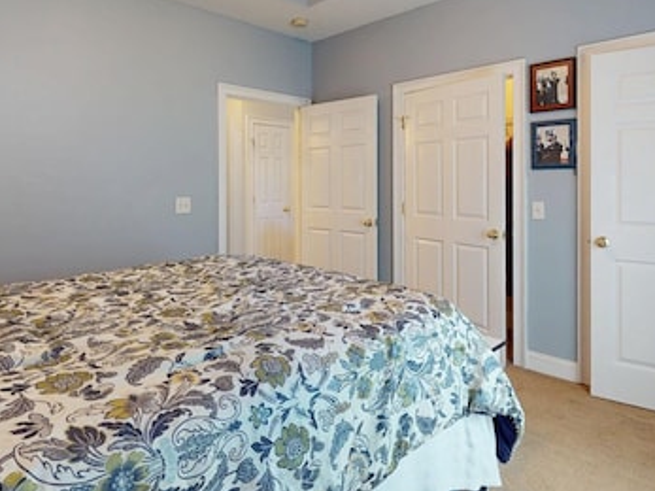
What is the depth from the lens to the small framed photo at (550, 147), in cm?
282.3
